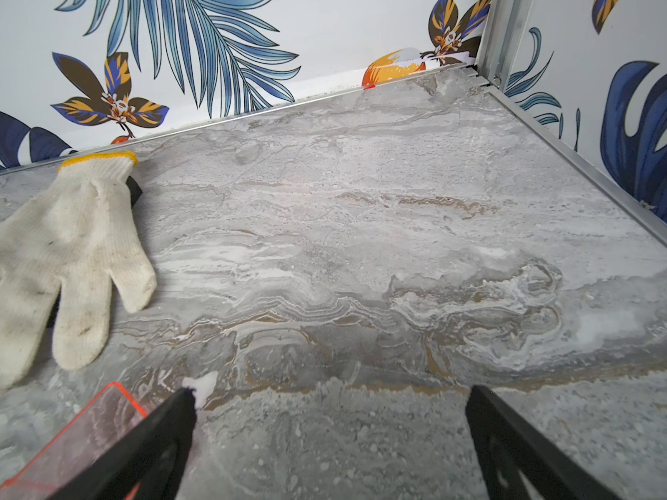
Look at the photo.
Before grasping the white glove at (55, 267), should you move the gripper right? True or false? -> false
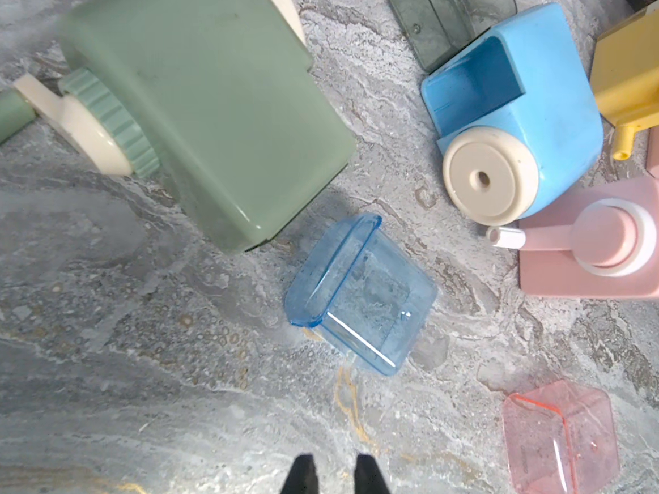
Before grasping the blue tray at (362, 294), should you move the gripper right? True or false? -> true
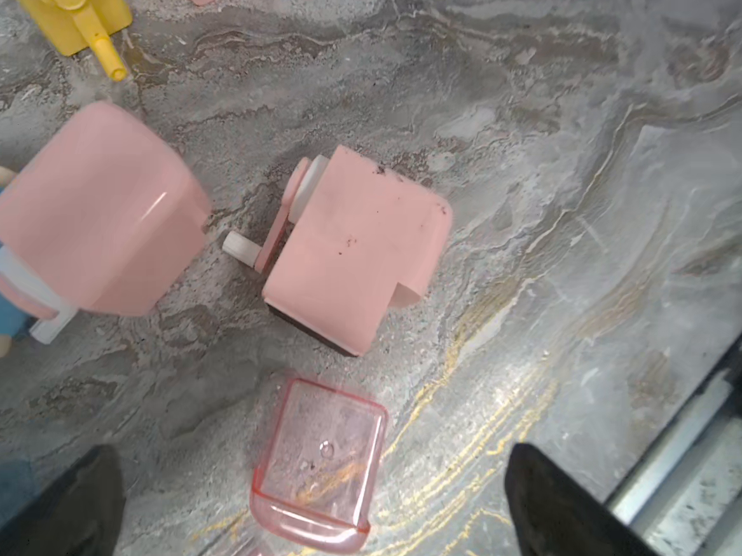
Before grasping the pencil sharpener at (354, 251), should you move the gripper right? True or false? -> true
